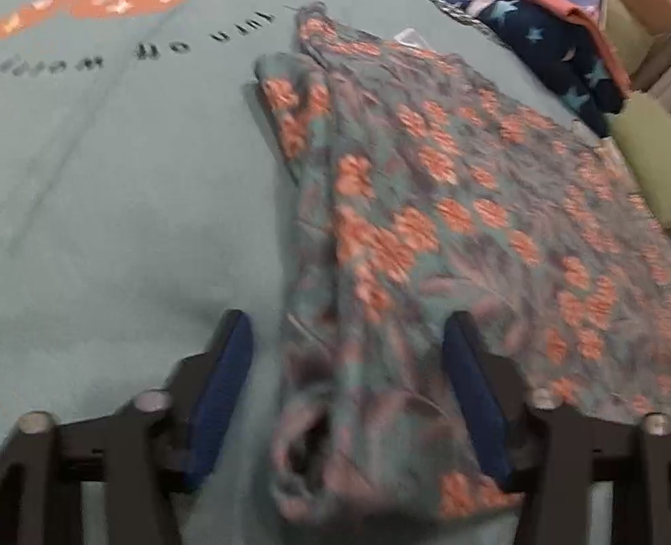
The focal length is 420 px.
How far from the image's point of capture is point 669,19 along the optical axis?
939mm

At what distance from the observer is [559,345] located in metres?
0.169

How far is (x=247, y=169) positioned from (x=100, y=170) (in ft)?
0.185

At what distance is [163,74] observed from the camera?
0.533ft

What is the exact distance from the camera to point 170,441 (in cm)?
7.4

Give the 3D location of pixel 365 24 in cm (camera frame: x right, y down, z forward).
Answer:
(2.2, -18.5, 27.1)

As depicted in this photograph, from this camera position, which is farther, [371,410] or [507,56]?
[507,56]

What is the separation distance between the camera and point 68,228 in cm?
11.5

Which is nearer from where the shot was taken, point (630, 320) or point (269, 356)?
point (269, 356)

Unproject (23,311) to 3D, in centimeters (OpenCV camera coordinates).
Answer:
(-9.2, 1.5, 9.8)

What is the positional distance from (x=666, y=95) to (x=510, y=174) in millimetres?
1594

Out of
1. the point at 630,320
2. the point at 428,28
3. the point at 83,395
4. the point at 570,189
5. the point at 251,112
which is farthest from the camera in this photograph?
the point at 428,28

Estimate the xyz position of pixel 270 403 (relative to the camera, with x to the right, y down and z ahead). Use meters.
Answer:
(-0.019, 0.038, 0.114)

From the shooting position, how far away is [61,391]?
93 millimetres

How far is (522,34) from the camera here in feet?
1.457

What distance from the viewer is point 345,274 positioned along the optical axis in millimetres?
126

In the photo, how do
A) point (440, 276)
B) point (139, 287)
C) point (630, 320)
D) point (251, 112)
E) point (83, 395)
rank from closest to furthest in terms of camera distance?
point (83, 395) < point (139, 287) < point (440, 276) < point (251, 112) < point (630, 320)

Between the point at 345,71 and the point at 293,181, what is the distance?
6.7 centimetres

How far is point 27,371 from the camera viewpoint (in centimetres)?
9.0

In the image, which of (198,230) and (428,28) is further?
(428,28)

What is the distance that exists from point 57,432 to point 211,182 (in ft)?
0.333

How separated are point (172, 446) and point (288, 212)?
97mm

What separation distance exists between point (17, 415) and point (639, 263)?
0.401 metres
